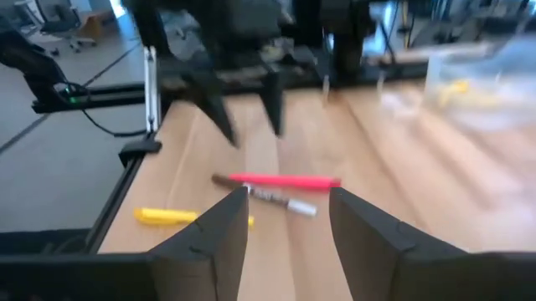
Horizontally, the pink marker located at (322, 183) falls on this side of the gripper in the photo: right
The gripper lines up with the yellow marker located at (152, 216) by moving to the left.
